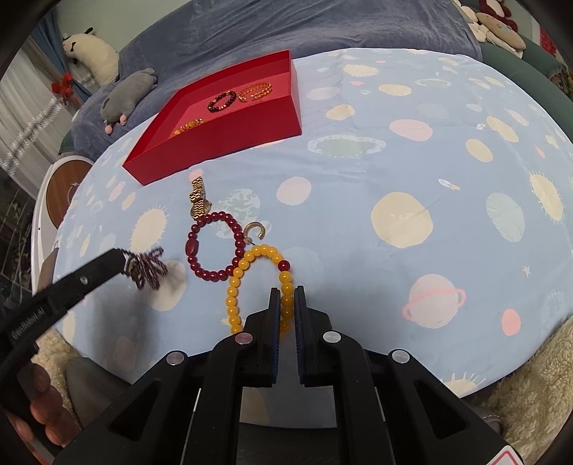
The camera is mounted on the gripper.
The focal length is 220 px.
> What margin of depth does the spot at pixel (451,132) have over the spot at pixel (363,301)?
4.1 cm
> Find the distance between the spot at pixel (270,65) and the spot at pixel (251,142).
23.8 cm
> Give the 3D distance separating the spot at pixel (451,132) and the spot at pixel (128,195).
43.8 cm
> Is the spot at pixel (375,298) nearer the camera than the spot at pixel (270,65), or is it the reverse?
the spot at pixel (375,298)
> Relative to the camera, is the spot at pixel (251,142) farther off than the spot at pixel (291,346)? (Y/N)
Y
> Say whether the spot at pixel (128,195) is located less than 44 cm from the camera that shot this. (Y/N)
Y
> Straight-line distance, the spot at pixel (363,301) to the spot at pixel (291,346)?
5.2 cm
